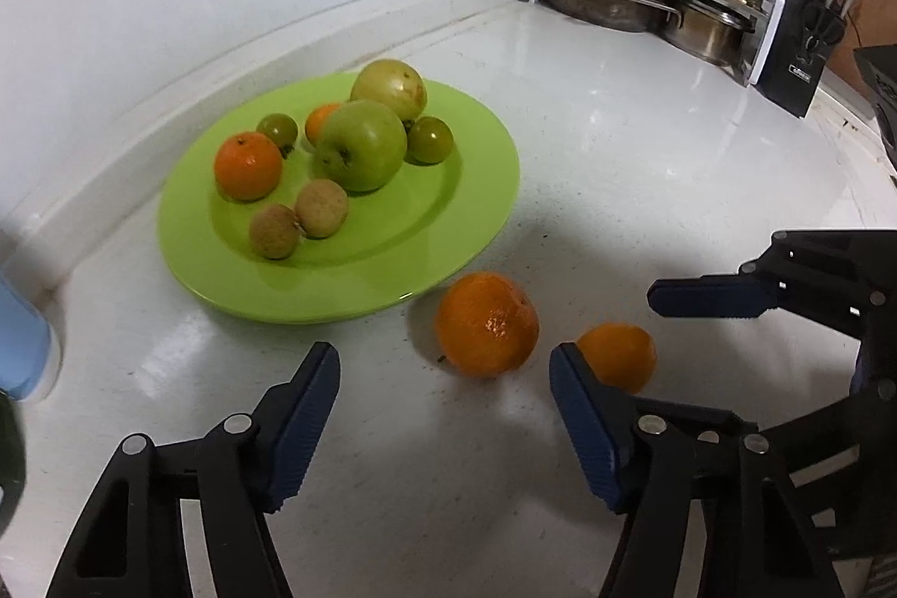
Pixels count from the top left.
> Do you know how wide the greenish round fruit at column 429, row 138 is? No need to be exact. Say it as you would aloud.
One inch.
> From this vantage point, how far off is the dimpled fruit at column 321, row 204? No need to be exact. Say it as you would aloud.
Seven inches.
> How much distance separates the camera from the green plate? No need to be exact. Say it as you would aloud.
Eight inches.
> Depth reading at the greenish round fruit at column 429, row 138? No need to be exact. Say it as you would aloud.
Nine inches.
